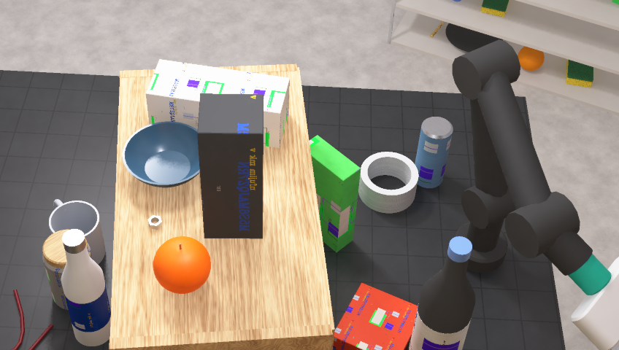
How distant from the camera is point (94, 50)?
9.600ft

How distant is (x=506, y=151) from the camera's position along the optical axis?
4.485 ft

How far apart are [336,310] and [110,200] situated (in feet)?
1.45

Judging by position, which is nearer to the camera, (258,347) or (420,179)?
(258,347)

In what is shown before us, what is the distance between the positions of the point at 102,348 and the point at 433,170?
2.058 ft

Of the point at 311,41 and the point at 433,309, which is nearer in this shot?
the point at 433,309

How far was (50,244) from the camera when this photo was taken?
4.900 ft

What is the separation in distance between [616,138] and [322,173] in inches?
57.80

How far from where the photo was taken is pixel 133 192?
1.33 m

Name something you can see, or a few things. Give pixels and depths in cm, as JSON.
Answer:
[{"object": "nut", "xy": [155, 219], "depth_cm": 130.0}, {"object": "box", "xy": [335, 192], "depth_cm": 156.1}]

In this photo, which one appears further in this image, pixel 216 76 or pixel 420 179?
pixel 420 179

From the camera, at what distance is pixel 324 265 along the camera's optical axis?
4.150ft

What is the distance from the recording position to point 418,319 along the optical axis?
4.625 ft

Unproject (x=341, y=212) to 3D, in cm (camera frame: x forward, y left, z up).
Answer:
(158.5, -5.1, -6.0)

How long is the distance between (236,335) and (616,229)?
5.300 feet

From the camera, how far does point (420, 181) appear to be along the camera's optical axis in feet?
5.75

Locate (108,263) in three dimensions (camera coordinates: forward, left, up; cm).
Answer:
(162.8, 32.7, -14.4)

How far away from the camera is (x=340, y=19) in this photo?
3063 mm
